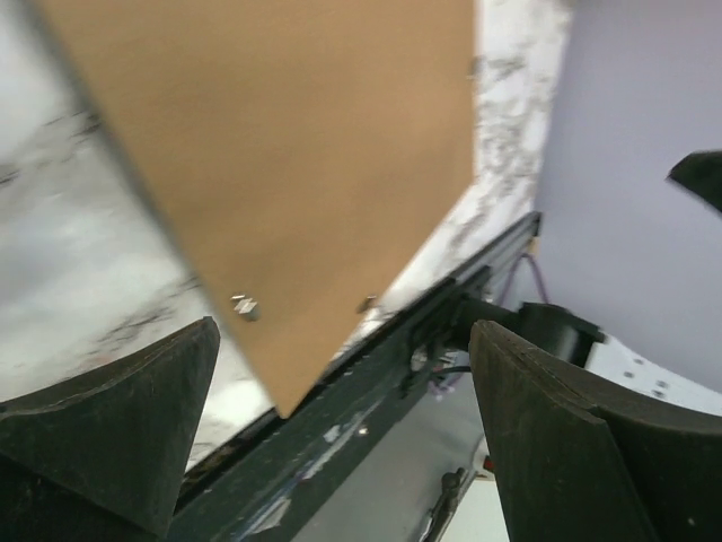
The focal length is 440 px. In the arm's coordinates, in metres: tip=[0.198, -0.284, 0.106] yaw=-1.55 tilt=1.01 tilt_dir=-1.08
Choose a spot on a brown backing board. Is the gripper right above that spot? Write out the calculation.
Brown backing board: pixel (295, 132)
Spot straight below the gripper: (174, 261)
Gap right in the picture ≈ 0.081 m
Gap up in the picture ≈ 0.045 m
Picture right, in the arm's axes = (cos(yaw), sin(yaw)) = (cos(-1.55), sin(-1.55)) = (0.021, -1.000)
Picture up, in the arm's axes = (-sin(yaw), cos(yaw)) = (1.000, 0.021)
Move = gap right * picture right + gap up * picture up = 0.081 * (0.021, -1.000) + 0.045 * (1.000, 0.021) = (0.047, -0.080) m
Goal = tip + move = (0.198, -0.284) + (0.047, -0.080) = (0.245, -0.364) m
Distance to move = sqrt(0.047^2 + (-0.080)^2) = 0.093 m
Lined up (within 0.02 m)? 0.093 >= 0.02, so no
